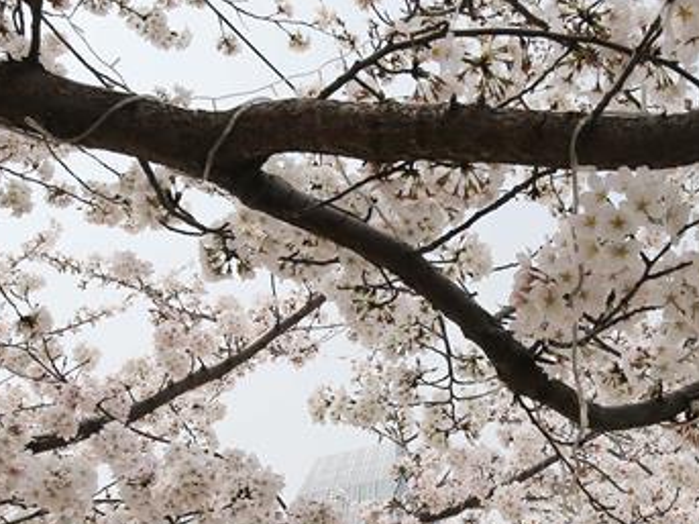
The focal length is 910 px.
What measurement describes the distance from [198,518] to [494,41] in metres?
2.86

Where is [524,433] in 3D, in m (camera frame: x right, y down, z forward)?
(1.28, 1.25, 6.46)

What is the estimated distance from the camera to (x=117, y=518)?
4741mm

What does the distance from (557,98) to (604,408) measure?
1666mm

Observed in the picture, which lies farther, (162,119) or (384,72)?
(384,72)

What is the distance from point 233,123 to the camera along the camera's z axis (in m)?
2.59

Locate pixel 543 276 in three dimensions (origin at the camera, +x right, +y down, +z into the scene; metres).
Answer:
(0.53, 0.04, 2.44)

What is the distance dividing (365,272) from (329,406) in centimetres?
273

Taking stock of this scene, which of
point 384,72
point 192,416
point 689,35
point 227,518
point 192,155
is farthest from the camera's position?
point 192,416

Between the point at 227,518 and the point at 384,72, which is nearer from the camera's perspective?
the point at 384,72

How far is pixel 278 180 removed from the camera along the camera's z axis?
9.75ft

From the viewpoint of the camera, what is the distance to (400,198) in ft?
10.7

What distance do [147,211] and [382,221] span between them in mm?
943

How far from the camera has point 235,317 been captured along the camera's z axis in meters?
6.72

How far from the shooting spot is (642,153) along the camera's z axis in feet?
6.84

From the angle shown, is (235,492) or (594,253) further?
(235,492)

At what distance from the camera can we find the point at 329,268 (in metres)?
3.73

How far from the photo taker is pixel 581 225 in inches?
88.9

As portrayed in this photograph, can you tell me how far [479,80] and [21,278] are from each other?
5.02 m

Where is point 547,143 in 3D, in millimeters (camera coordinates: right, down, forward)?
(487, -285, 2205)

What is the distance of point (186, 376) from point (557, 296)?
4476 millimetres

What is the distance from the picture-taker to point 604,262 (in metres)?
2.28

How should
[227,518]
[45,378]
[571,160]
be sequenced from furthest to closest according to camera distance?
1. [45,378]
2. [227,518]
3. [571,160]
